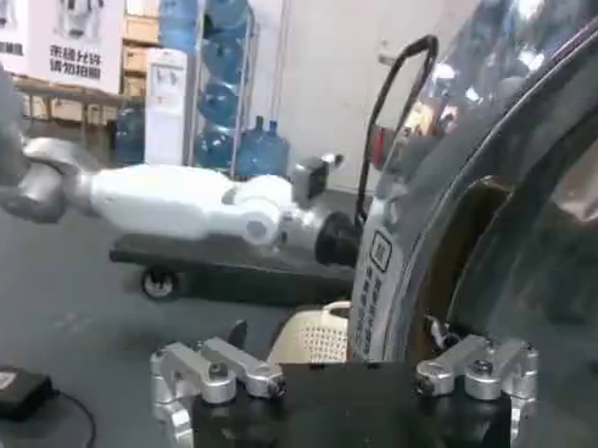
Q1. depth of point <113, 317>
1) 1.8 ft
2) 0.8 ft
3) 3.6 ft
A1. 3

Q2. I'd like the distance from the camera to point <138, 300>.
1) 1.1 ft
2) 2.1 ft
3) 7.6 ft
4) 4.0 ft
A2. 4

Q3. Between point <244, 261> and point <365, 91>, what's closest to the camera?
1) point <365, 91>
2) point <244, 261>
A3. 2

